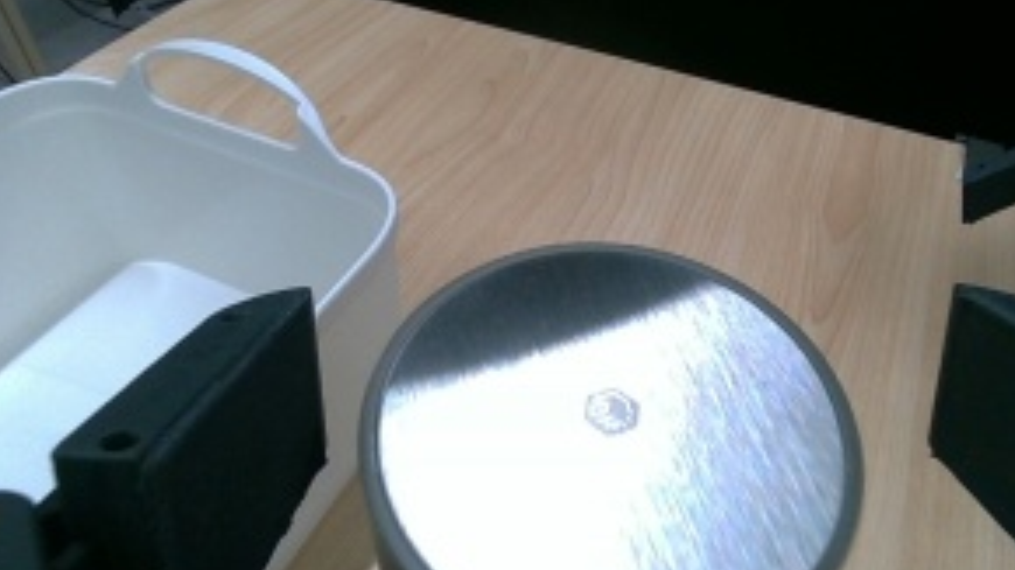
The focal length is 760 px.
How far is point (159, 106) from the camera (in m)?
0.282
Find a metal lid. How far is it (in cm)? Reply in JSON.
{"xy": [610, 431], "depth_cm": 8.4}
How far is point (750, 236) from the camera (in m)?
0.384
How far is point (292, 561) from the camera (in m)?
0.258
